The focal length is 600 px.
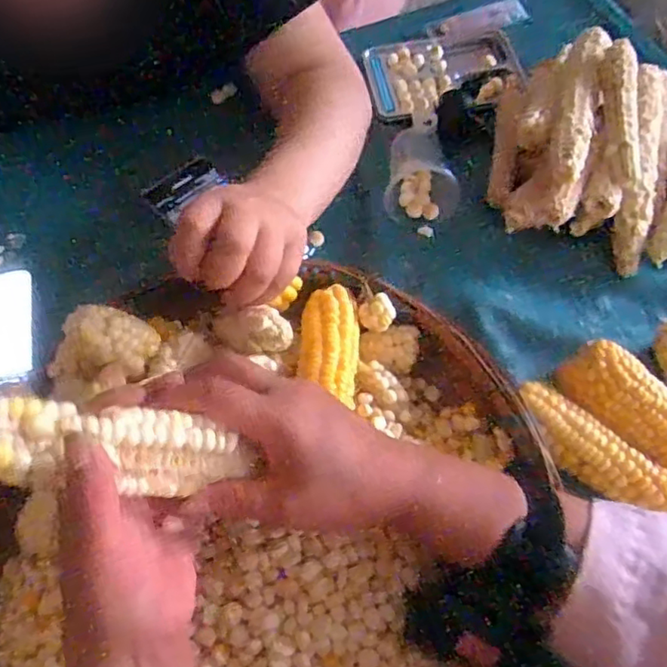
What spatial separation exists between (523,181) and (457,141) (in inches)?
3.00

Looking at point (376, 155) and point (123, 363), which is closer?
point (123, 363)

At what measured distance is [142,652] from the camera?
0.836 ft

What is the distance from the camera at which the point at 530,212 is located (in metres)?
0.54

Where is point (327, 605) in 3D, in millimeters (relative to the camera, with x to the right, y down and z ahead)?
(-3, 149, 320)

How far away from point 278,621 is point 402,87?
538mm

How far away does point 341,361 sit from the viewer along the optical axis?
1.323 ft

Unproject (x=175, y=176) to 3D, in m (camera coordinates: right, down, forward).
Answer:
(-0.152, -0.148, 0.578)

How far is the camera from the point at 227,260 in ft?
1.18

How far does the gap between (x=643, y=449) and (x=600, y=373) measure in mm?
59

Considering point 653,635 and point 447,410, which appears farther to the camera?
point 447,410

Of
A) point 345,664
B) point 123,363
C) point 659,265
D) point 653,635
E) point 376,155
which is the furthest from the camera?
point 376,155

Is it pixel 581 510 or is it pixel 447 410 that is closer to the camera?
pixel 581 510

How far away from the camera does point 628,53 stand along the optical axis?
532mm

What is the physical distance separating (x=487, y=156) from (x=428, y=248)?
0.357ft

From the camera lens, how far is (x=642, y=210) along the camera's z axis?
1.716 feet

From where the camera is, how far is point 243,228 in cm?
36.3

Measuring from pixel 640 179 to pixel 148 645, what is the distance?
0.50m

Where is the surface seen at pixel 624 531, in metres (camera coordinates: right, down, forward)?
(0.148, 0.102, 0.307)

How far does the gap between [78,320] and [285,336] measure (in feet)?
0.44

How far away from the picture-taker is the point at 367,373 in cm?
43.8

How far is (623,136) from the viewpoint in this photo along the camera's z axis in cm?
51.9

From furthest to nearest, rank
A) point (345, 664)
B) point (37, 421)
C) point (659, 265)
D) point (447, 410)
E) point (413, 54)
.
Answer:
1. point (413, 54)
2. point (659, 265)
3. point (447, 410)
4. point (345, 664)
5. point (37, 421)
